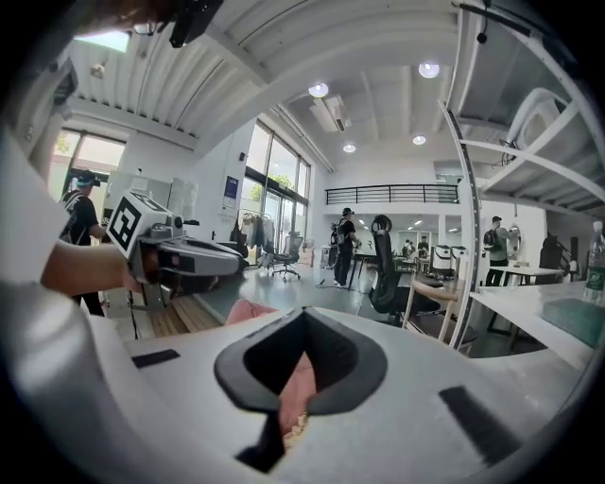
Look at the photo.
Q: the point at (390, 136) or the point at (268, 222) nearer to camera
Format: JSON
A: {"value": "point at (268, 222)"}
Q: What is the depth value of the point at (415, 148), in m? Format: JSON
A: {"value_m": 4.85}
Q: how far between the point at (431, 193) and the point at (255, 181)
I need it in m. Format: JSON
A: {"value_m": 6.82}
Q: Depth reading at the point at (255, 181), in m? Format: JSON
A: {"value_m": 3.82}
